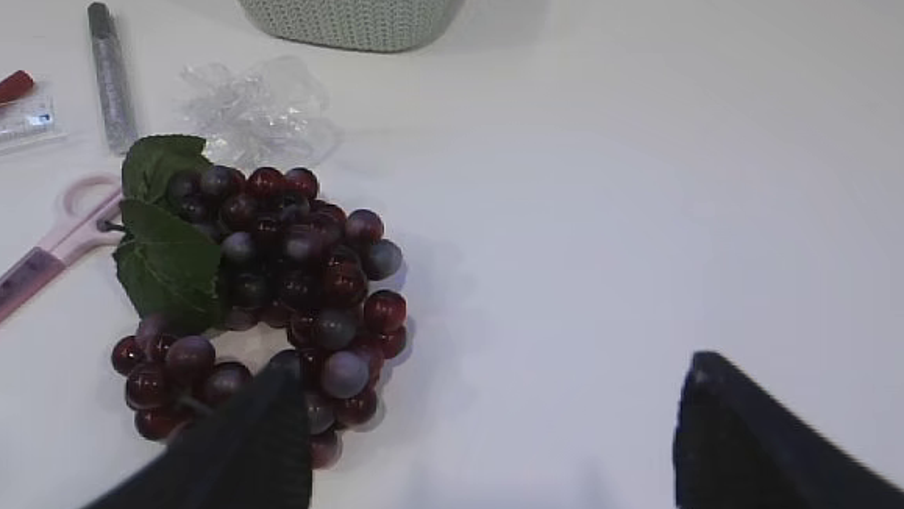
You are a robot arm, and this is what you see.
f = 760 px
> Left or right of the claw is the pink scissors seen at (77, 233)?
left
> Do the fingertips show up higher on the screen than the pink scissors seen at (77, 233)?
no
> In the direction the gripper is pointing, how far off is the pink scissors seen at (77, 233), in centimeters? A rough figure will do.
26 cm
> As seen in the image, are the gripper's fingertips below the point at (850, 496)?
no
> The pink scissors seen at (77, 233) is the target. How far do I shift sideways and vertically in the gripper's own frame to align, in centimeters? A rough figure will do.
left by 20 cm, then down by 10 cm
